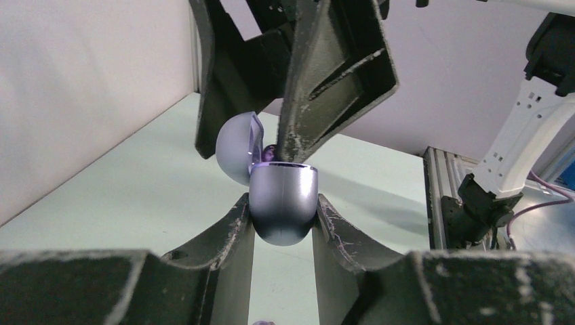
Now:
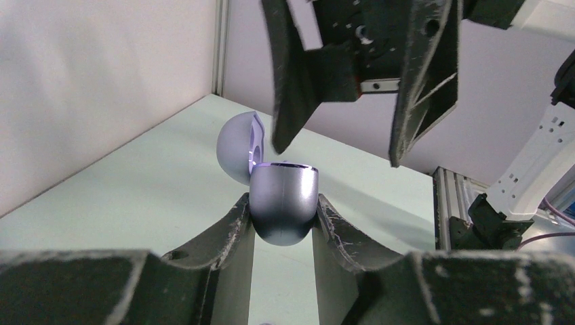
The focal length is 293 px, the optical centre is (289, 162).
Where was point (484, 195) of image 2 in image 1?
[471, 175]
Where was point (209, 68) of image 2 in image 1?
[187, 67]
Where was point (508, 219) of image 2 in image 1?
[498, 197]
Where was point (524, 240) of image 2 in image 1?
[516, 213]
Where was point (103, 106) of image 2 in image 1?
[77, 117]
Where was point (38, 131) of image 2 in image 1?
[9, 149]
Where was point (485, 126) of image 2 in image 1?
[471, 102]
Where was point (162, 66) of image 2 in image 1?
[136, 70]
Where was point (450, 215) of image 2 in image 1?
[442, 195]
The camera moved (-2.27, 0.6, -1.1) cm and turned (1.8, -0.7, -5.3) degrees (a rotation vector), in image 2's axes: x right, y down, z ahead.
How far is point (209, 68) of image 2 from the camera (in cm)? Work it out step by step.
Same point in image 1: (187, 67)
Lens distortion: small
Corrected for the turn = (187, 67) rotated by (-1.8, 0.7, 5.3) degrees = (201, 69)
Shift in x = 201 - 209 = -8 px, too small to triangulate
Estimated depth ~ 87.9 cm
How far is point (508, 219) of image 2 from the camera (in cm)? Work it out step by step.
Same point in image 1: (498, 197)
Lens distortion: small
Corrected for the turn = (498, 197) rotated by (-1.8, 0.7, 5.3) degrees = (500, 226)
Shift in x = 500 - 508 = -8 px, too small to triangulate
Estimated depth ~ 48.9 cm
